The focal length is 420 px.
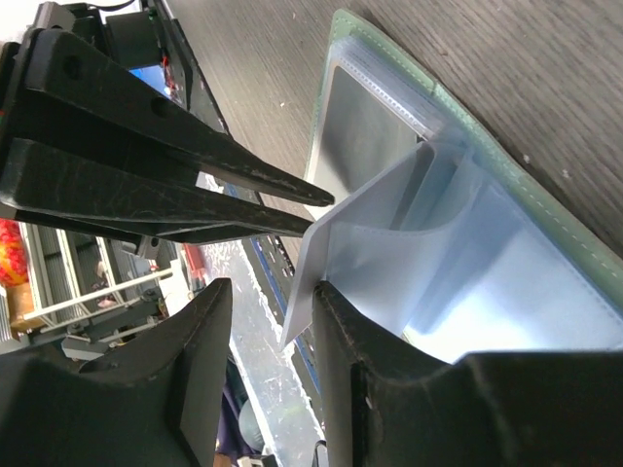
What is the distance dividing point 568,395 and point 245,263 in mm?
455

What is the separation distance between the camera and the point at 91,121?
0.503ft

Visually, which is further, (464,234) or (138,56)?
(138,56)

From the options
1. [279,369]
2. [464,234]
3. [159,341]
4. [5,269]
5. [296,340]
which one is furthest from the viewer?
[5,269]

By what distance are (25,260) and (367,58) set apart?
14.981 feet

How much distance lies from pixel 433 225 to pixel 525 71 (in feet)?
0.17

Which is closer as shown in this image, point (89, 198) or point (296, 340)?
point (89, 198)

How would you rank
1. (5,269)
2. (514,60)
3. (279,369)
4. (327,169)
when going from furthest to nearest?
1. (5,269)
2. (279,369)
3. (327,169)
4. (514,60)

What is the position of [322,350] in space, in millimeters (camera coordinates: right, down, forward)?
(3, 32, 114)

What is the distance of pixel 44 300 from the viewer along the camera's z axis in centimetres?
367.3

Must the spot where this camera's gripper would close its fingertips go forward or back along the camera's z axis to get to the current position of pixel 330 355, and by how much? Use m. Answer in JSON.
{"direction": "back", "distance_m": 0.048}

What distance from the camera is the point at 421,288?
15.9 cm

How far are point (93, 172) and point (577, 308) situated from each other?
6.09 inches

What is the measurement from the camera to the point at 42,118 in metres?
0.14

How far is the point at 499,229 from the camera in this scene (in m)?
0.13

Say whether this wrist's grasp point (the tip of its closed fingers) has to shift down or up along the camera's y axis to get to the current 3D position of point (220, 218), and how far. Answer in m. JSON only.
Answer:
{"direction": "up", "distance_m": 0.026}

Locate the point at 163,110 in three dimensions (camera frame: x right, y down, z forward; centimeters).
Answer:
(-5.7, -4.7, 15.8)

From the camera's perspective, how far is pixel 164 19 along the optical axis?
1.547 feet

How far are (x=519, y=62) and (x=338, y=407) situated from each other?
99 millimetres

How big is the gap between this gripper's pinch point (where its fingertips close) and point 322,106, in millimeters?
81

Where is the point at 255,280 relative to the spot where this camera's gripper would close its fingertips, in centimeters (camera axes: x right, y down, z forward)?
(-4.8, 3.3, 31.6)

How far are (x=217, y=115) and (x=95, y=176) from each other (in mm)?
284

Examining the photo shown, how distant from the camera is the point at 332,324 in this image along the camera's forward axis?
0.10 metres

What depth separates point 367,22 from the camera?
0.529 feet

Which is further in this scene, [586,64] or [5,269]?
[5,269]

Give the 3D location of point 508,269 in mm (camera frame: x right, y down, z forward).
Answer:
(58, 11, 130)

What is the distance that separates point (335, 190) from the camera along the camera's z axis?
19.4 cm
